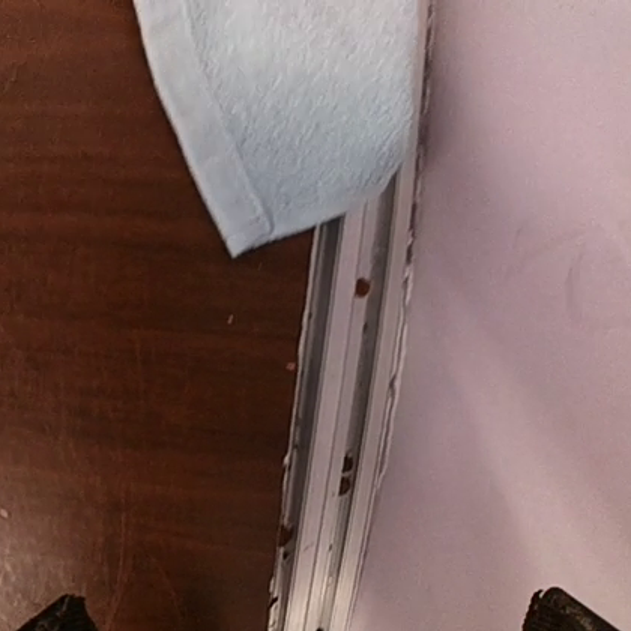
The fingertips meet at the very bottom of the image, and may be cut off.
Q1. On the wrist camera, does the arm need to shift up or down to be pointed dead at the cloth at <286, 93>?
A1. up

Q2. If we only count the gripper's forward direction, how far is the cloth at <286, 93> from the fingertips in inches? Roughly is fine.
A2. 4

